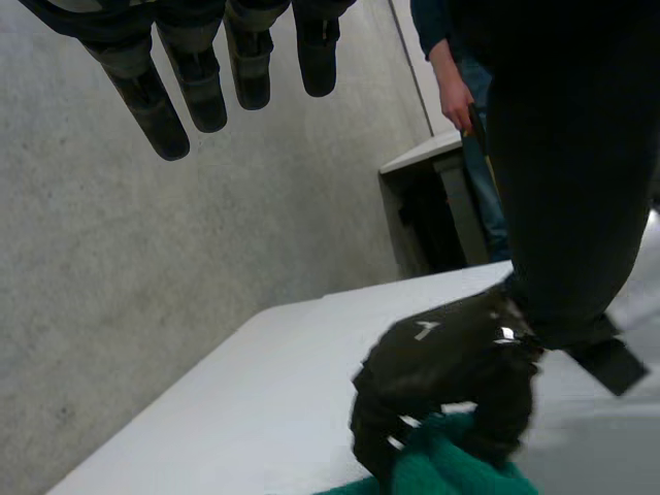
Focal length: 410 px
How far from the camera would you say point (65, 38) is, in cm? 68.2 cm
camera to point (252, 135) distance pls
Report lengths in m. 1.057 m
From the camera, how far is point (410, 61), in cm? 241.3 cm
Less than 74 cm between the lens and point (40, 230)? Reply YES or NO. YES
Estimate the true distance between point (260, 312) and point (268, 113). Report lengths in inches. 22.3 in
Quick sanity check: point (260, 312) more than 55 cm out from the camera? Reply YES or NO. YES
